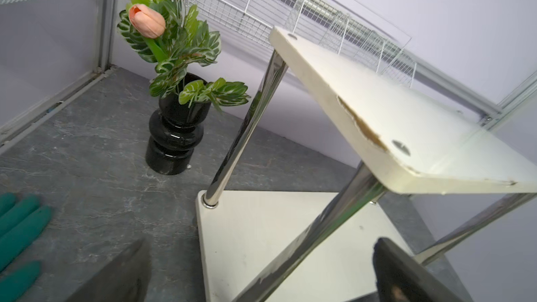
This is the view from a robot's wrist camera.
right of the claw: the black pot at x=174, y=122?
no
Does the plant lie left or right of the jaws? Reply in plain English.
Left!
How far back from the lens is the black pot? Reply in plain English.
It's roughly 39.7 centimetres from the lens.
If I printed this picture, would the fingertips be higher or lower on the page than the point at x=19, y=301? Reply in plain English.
In the picture, the fingertips appear higher than the point at x=19, y=301.
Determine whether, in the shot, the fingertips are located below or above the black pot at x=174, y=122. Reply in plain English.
The fingertips appear below the black pot at x=174, y=122 in the shot.
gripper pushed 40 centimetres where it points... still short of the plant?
no
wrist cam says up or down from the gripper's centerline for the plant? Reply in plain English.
The answer is up.
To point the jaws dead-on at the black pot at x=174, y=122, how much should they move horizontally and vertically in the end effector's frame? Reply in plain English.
Shift 14.4 centimetres left and 8.4 centimetres down.
